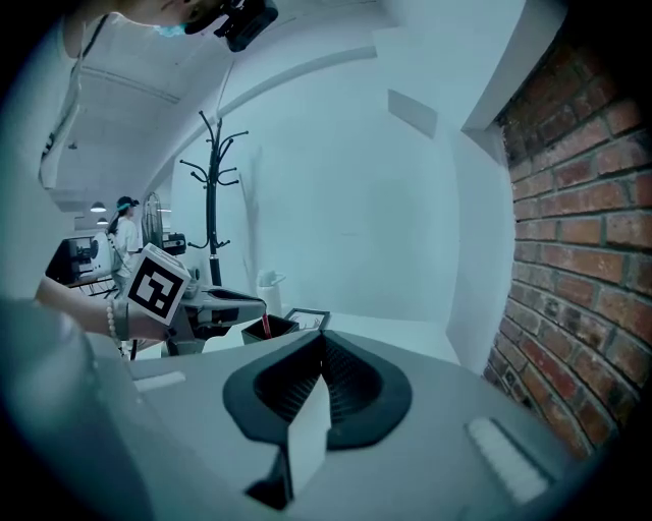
(1) Find the depth of the spot at (412, 227). Answer in m.
Solution: 0.535 meters
(2) Does this frame include the holder? Return a boolean.
Solution: True
